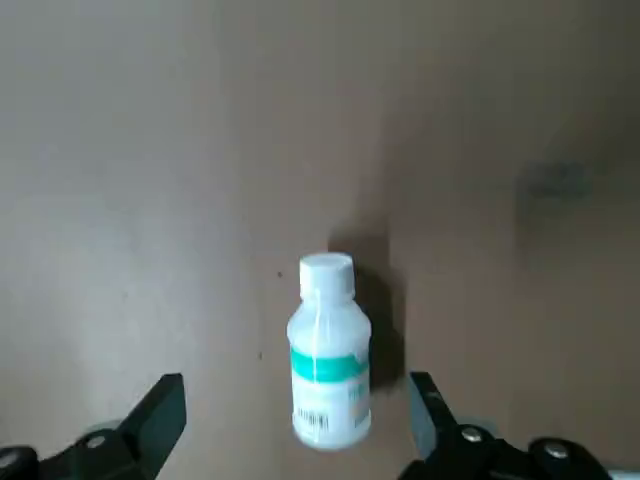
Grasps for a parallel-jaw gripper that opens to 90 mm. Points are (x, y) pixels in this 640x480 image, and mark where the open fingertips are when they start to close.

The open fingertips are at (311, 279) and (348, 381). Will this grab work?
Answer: No

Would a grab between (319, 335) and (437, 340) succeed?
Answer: No

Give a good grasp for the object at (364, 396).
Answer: [[274, 338], [389, 342]]

